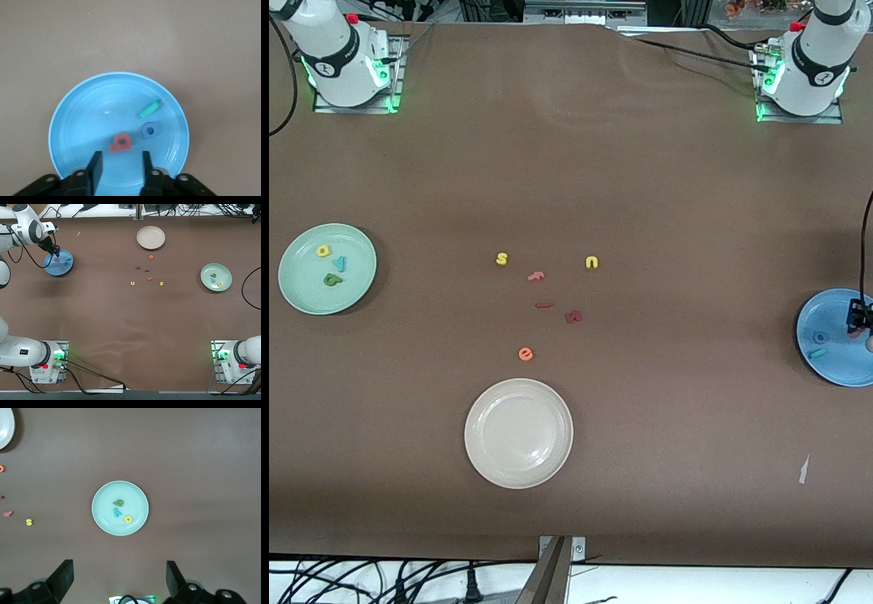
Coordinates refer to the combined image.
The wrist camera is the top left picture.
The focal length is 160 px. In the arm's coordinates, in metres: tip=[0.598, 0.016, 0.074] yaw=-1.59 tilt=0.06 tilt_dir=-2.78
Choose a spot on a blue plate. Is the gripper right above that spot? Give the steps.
Blue plate: at (90, 119)
Going straight down, the gripper lands at: (123, 134)
Gap right in the picture ≈ -0.049 m
Gap up in the picture ≈ 0.024 m
Picture right, in the arm's axes = (cos(yaw), sin(yaw)) = (cos(-1.59), sin(-1.59)) = (-0.019, -1.000)
Picture up, in the arm's axes = (-sin(yaw), cos(yaw)) = (1.000, -0.019)
Move = gap right · picture right + gap up · picture up = -0.049 · (-0.019, -1.000) + 0.024 · (1.000, -0.019) = (0.025, 0.049) m
Target = tip + move = (0.598, 0.016) + (0.025, 0.049) = (0.623, 0.065) m
Distance to move = √(0.025² + 0.049²) = 0.055 m
Lined up (within 0.02 m)? 0.055 ≥ 0.02, so no
